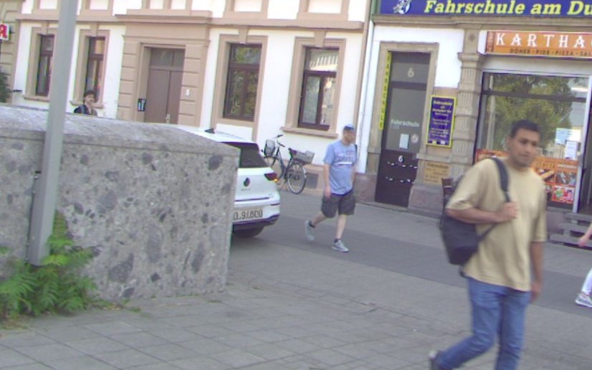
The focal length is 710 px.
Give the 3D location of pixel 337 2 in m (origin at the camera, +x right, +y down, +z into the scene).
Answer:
(0.99, -4.11, 16.70)

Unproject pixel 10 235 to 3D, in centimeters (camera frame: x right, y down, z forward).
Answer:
(-188, 32, 535)

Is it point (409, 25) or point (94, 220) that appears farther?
point (409, 25)

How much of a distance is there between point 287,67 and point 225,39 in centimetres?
234

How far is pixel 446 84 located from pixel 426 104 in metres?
0.63

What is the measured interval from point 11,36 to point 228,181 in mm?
21026

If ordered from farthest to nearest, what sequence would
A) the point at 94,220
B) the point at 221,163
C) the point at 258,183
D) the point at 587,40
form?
1. the point at 587,40
2. the point at 258,183
3. the point at 221,163
4. the point at 94,220

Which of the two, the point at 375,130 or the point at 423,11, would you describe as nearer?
the point at 423,11

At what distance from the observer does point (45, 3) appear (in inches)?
970

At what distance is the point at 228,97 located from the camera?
1931 centimetres

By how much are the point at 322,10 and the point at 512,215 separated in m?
13.9

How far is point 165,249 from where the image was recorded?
6.29 meters

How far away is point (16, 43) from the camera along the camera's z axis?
25.4m

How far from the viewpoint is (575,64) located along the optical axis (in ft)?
42.4

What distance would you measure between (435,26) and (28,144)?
1094cm

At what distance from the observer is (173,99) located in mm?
20628

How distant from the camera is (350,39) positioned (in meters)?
16.3

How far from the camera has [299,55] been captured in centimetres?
1738

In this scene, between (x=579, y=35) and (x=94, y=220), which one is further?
(x=579, y=35)

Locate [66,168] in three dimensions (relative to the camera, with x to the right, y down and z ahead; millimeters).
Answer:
(-1594, -119, 5550)

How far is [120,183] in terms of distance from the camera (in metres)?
5.89

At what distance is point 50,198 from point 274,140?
497 inches

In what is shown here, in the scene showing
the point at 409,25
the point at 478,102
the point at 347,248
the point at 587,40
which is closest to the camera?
the point at 347,248
